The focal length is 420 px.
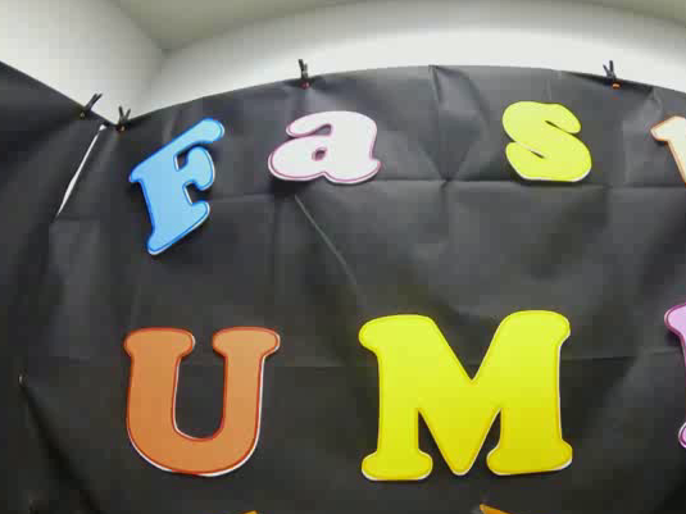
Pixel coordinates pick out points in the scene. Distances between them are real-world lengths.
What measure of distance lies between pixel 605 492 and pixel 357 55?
1.284m

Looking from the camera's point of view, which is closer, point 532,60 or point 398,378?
point 398,378

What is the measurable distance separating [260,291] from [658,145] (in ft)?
3.059

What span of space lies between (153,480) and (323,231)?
58.4 centimetres

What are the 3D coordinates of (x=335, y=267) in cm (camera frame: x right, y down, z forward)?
(-1.3, 1.9, 68.3)

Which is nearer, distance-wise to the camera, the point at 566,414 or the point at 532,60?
the point at 566,414

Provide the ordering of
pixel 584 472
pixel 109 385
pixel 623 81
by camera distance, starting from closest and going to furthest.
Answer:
pixel 584 472 < pixel 109 385 < pixel 623 81

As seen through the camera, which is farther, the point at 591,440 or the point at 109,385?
the point at 109,385

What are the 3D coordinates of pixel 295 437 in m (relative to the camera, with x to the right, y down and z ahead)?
(-0.078, 0.309, 0.560)

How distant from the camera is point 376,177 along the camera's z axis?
2.470 ft

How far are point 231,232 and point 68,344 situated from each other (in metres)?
0.413

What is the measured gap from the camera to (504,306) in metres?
0.604

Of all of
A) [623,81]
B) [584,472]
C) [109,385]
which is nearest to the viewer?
[584,472]

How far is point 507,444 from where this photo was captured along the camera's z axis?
19.95 inches

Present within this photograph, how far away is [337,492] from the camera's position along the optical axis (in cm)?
51.1

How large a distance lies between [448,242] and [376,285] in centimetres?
14.9

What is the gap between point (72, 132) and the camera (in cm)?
83.9

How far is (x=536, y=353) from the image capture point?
0.560 meters

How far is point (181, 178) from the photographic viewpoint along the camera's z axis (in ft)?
2.674

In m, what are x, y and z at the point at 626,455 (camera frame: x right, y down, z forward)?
(0.448, 0.329, 0.448)

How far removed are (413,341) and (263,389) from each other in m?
0.253

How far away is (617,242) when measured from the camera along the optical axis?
0.616m

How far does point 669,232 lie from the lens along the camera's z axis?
1.941ft
